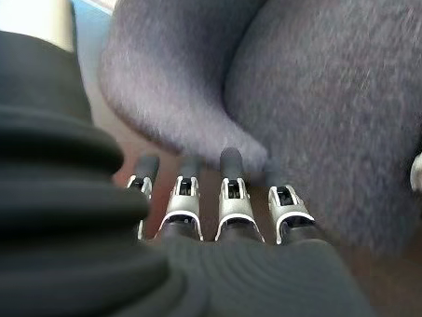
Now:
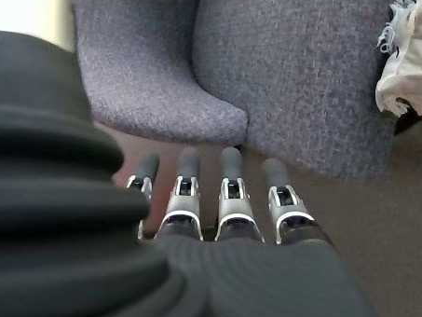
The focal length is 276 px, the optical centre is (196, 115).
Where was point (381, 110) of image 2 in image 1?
[413, 189]
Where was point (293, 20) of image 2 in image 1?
[339, 72]
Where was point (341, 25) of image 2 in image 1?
[389, 90]
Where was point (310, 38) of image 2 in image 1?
[353, 95]
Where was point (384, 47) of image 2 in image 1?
out of view
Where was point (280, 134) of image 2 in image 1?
[300, 184]
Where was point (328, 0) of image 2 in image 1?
[380, 62]
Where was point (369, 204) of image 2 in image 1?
[374, 284]
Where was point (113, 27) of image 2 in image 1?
[159, 37]
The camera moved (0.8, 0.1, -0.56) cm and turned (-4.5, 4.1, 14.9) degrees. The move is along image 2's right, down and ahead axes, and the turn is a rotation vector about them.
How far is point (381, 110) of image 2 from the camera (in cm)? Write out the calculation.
Same point in image 1: (413, 189)
Lens distortion: small
Without the rotation = (413, 189) rotated by (4.5, -4.1, -14.9) degrees = (389, 111)
Shift in x = 389 - 381 = 8 px, too small to triangulate
Depth by eye ≈ 39.4 cm
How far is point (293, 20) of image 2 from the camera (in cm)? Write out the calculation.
Same point in image 1: (339, 72)
Lens distortion: small
Without the rotation = (339, 72) rotated by (4.5, -4.1, -14.9) degrees = (299, 19)
Shift in x = 299 - 293 = 6 px, too small to triangulate
Depth by eye ≈ 47.7 cm
